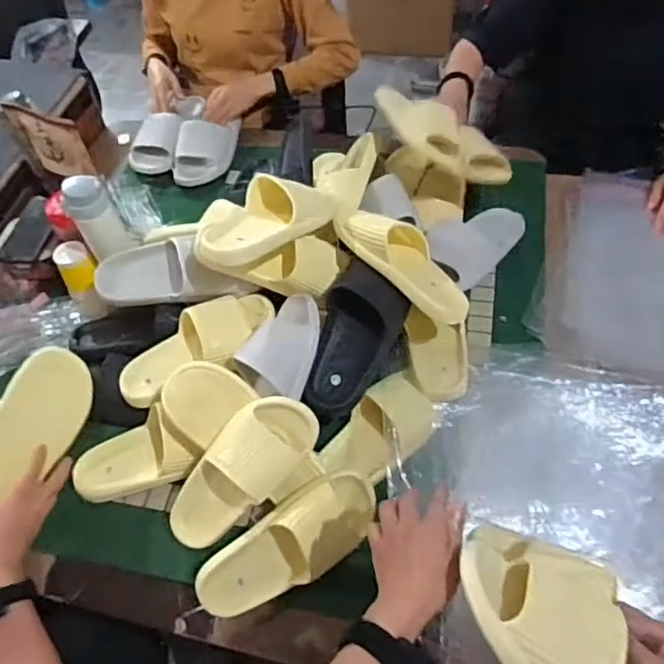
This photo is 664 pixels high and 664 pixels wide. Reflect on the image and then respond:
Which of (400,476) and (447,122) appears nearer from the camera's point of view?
(400,476)

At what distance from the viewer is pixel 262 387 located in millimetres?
799

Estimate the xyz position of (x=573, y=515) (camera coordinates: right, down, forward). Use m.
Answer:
(0.300, 0.228, 0.737)

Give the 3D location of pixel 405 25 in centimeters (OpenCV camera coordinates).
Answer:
(24.6, -102.8, 199.0)

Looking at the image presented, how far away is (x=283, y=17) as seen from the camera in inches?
46.71

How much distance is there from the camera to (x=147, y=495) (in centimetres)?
81.8

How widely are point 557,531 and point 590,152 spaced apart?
0.796 m

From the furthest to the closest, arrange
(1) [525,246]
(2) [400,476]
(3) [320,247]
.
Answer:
(1) [525,246]
(3) [320,247]
(2) [400,476]

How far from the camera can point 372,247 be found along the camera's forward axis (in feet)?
2.686

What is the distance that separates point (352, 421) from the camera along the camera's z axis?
0.829 m

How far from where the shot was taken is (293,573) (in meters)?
0.722

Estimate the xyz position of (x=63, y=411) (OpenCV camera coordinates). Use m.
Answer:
(-0.358, 0.107, 0.790)

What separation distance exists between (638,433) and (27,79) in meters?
1.358

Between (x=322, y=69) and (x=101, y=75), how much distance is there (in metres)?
1.469

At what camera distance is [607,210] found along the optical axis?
104.2 cm

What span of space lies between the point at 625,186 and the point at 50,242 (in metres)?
0.980

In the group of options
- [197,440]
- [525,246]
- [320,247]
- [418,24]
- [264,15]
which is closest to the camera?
[197,440]

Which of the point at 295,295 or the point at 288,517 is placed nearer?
the point at 288,517

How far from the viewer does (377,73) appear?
208.7 cm

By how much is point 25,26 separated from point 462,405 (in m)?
1.434

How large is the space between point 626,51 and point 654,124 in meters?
0.140

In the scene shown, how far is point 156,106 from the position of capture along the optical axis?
120.0 cm

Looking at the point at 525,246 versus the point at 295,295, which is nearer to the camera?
the point at 295,295
